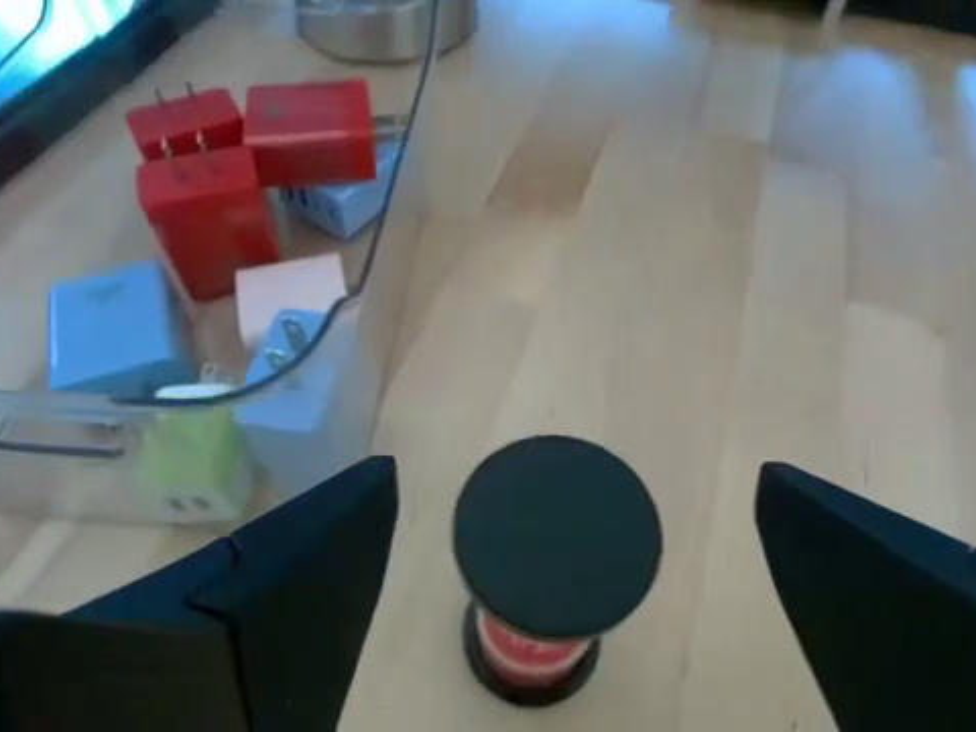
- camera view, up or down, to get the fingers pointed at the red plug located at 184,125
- Up
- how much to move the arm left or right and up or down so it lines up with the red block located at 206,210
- 5.3 inches to the left; 1.0 inches up
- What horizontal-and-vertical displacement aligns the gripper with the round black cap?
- 0.0 inches to the left; 0.9 inches down
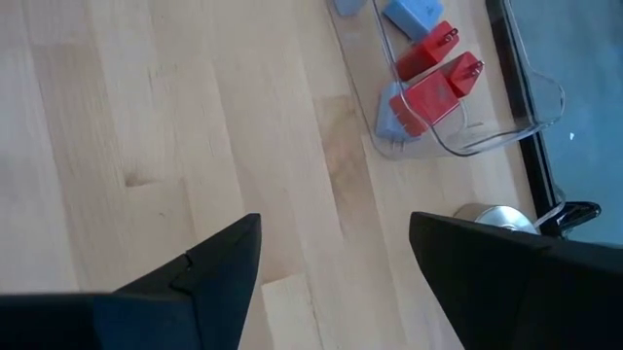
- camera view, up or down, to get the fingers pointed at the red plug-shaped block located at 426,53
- Up
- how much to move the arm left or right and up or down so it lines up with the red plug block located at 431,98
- 4.4 inches to the right; 0.6 inches up
